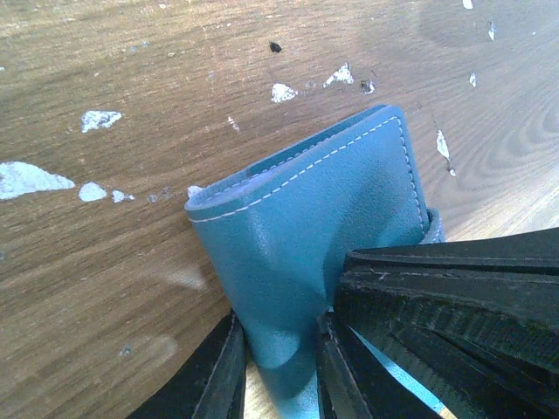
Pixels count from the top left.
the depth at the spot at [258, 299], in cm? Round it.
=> 8
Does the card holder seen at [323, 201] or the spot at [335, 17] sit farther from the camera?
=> spot at [335, 17]
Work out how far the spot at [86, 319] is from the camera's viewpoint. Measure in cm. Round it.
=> 8
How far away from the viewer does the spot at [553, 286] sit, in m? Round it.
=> 0.06
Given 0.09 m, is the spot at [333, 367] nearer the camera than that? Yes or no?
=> Yes.
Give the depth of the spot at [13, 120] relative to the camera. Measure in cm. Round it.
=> 7
